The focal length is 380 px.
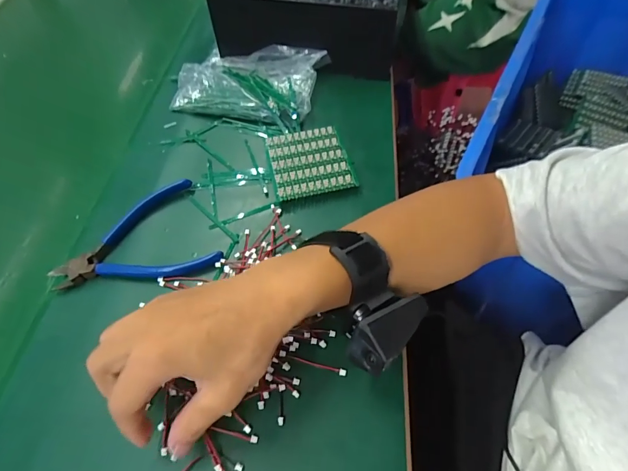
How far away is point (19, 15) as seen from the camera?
855 millimetres

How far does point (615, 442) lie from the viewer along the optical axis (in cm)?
27.9

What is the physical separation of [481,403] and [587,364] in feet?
0.642

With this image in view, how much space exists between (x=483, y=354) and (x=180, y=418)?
381 mm

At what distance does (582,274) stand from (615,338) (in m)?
0.048

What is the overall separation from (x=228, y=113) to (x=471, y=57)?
0.742 meters

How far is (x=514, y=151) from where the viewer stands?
2.250 ft

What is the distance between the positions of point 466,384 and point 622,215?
301 millimetres

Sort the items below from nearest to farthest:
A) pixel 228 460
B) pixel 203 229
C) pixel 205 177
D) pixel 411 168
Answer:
pixel 228 460, pixel 203 229, pixel 205 177, pixel 411 168

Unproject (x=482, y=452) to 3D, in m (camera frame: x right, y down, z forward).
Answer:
(0.190, 0.245, 0.430)

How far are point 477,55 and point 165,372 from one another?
1008 millimetres

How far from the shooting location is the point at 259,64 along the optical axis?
503 mm

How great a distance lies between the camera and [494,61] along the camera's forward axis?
0.945 metres

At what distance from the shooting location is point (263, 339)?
0.224 metres

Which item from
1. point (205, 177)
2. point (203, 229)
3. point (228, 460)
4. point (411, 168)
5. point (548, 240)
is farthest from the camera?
point (411, 168)

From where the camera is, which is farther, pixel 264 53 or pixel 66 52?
pixel 66 52

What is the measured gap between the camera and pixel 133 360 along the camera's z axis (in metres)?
0.205

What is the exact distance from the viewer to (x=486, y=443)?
0.434m

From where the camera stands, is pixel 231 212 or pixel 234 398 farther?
pixel 231 212

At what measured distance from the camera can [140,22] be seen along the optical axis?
1245 millimetres

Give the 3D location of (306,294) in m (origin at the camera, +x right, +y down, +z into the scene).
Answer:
(-0.004, 0.036, 0.235)

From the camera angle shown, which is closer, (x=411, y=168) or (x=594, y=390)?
(x=594, y=390)

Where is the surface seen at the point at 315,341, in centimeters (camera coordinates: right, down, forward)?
(0.1, 8.2, 29.5)
